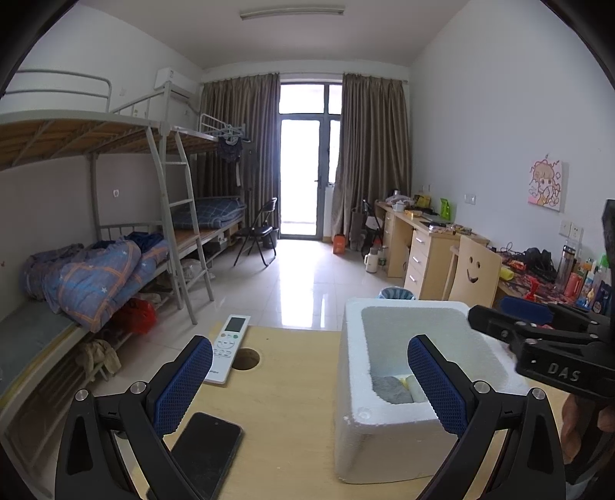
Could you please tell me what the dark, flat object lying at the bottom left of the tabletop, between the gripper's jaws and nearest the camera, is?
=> A black phone
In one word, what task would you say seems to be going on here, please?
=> Tidying
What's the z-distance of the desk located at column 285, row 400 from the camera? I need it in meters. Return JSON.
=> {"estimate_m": 0.31}
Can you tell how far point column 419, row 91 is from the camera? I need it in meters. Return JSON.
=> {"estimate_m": 2.38}
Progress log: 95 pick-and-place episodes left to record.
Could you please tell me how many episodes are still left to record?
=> 95 episodes
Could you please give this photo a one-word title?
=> Dormitory
